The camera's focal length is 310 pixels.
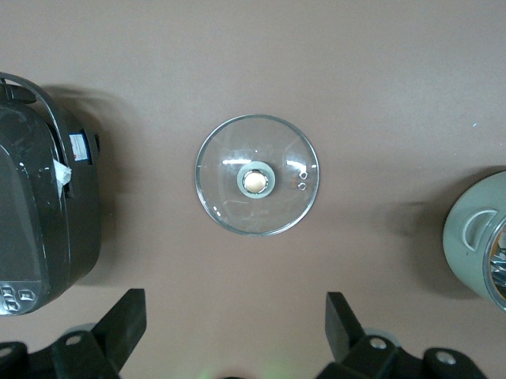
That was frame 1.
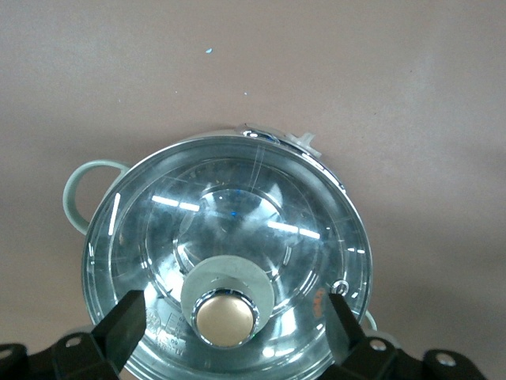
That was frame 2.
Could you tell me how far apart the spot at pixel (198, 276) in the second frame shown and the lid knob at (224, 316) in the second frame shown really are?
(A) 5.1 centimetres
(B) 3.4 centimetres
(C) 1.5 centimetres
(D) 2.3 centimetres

(B)

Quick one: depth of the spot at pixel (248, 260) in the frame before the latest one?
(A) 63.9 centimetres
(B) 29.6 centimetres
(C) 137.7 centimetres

(A)

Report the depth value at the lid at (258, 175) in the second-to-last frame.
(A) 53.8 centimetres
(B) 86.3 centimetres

(A)

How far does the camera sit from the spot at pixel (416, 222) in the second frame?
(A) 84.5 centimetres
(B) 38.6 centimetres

(B)

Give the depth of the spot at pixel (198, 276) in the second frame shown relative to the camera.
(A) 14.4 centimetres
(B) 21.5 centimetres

(B)

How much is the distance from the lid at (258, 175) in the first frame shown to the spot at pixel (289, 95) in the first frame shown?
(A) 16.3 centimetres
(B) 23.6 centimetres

(A)

